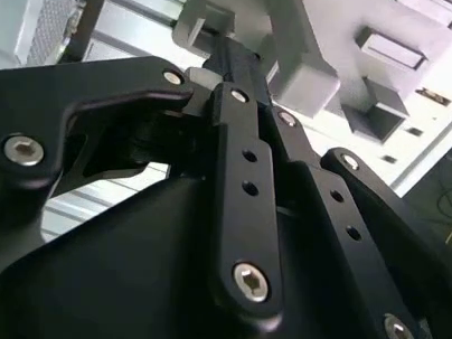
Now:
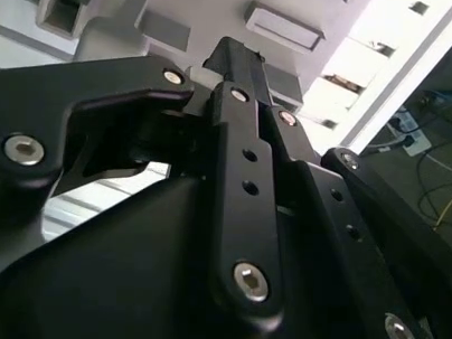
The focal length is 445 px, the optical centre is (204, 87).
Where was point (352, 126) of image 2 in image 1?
[437, 134]
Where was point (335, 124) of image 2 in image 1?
[420, 132]
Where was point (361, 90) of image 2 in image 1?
[448, 102]
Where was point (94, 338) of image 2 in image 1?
on the gripper
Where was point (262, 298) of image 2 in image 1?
on the gripper
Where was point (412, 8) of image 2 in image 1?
out of view
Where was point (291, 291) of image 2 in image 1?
on the gripper
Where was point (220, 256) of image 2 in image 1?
on the gripper
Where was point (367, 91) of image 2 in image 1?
out of view
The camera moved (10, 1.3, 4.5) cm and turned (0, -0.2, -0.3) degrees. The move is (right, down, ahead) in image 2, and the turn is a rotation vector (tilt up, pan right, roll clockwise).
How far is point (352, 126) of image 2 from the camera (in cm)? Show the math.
Same point in image 1: (437, 134)
Lens distortion: small
Corrected for the turn = (437, 134) rotated by (0, 0.2, 0.3) degrees = (439, 135)
Disparity in x = 439 - 352 = 87 px
Pixels from centre = 439 - 204 = 235 px
Depth = (focal length × move right - pixels from centre × move ahead) / disparity = (445 × 10 - 235 × 4.5) / 87 = (4450 - 1057.5) / 87 = 3392.5 / 87 = 39.0 cm
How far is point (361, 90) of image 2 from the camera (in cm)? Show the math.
Same point in image 1: (448, 102)
Lens distortion: small
Corrected for the turn = (448, 102) rotated by (0, 0.2, 0.3) degrees = (450, 103)
Disparity in x = 450 - 361 = 89 px
Pixels from centre = 450 - 204 = 246 px
Depth = (focal length × move right - pixels from centre × move ahead) / disparity = (445 × 10 - 246 × 4.5) / 89 = (4450 - 1107) / 89 = 3343 / 89 = 37.6 cm
